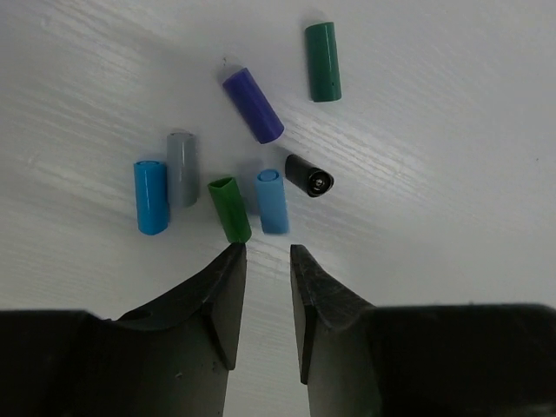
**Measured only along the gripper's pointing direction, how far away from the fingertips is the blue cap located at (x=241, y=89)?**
42 mm

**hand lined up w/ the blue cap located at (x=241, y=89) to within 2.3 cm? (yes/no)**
no

